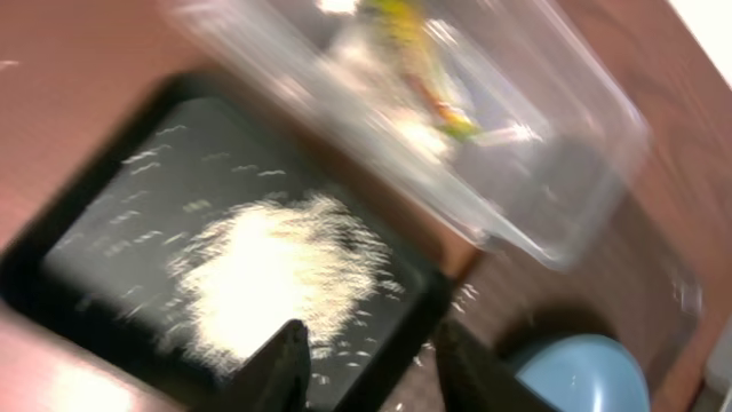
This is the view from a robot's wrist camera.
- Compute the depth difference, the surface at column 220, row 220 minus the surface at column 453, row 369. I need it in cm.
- 20.9 cm
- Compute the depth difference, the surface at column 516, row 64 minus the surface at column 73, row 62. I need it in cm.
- 10.4 cm
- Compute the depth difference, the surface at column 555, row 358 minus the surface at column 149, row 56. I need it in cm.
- 11.7 cm
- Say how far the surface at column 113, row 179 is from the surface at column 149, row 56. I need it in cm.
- 9.2 cm
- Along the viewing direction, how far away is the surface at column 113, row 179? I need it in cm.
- 26.2 cm
